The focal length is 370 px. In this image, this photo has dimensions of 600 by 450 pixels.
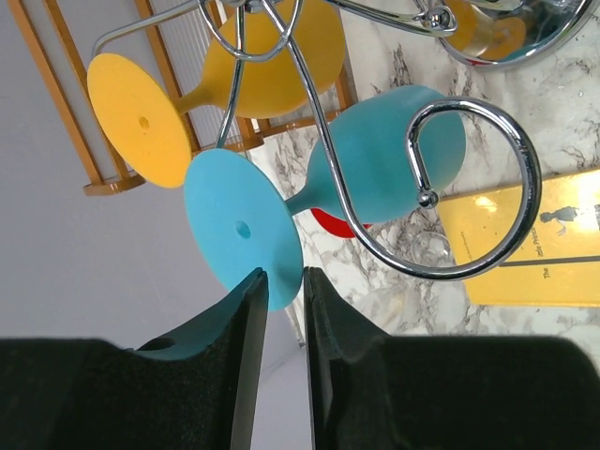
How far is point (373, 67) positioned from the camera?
0.452 metres

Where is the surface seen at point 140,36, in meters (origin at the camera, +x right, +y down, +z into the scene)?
(-0.214, -0.253, 0.476)

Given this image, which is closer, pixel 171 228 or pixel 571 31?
pixel 571 31

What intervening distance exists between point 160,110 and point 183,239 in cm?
49.9

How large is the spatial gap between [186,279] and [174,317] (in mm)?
69

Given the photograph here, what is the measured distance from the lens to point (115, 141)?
0.717 ft

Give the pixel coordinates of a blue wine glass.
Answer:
(389, 159)

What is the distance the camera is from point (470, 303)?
0.502 m

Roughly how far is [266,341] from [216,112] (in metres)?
0.512

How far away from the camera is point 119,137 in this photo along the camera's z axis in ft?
0.706

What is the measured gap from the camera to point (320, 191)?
18.7 centimetres

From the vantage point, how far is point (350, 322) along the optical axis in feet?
0.290

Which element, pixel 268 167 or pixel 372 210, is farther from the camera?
pixel 268 167

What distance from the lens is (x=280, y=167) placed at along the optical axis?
643 millimetres

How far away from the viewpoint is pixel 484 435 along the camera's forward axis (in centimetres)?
2.8

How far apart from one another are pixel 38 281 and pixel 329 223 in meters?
0.419

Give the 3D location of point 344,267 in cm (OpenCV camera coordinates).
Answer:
(7.2, 6.6, 64.3)

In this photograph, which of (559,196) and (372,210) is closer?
(372,210)
